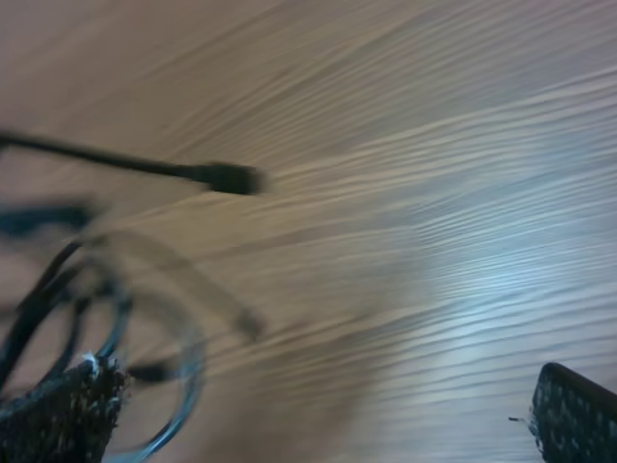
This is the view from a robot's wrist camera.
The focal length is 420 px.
Input: How far are the spot at pixel (296, 126) and the spot at pixel (513, 102) from each other in centimeters? Answer in a sentence.
Output: The distance separating the spot at pixel (296, 126) and the spot at pixel (513, 102) is roughly 21.9 cm.
Input: If I'm looking through this camera, how far away is the spot at pixel (34, 296) in centimeters? Answer in a sentence.
Output: In this image, the depth of the spot at pixel (34, 296) is roughly 64.0 cm.
Input: Measure how far the spot at pixel (375, 335) and the spot at pixel (13, 238) are from each other. [centimeters] Answer in a sentence.
Output: In the real scene, the spot at pixel (375, 335) and the spot at pixel (13, 238) are separated by 63.2 cm, point to point.
Input: Give me the depth of the spot at pixel (70, 349). [centimeters] Answer in a sentence.
Output: The picture puts the spot at pixel (70, 349) at a depth of 57.5 cm.
Input: Which is nearer to the camera, would you say: the spot at pixel (296, 126) or the spot at pixel (13, 238)? Answer in a sentence.
Output: Of the spot at pixel (296, 126) and the spot at pixel (13, 238), the lower depth value goes to the spot at pixel (296, 126).
Input: Report the point-to-point distance between the spot at pixel (70, 349) and the spot at pixel (34, 296). [centimeters] Answer in a sentence.
Output: A straight line from the spot at pixel (70, 349) to the spot at pixel (34, 296) would be 12.5 cm long.
Input: i need the depth for the spot at pixel (575, 40)
[centimeters] Answer in a sentence.
Output: Along the camera's viewing axis, the spot at pixel (575, 40) is 33.0 cm out.
Input: Range to the spot at pixel (375, 335) in centimeters? Answer in a sentence.
Output: From where the picture was taken, the spot at pixel (375, 335) is about 37.1 cm away.
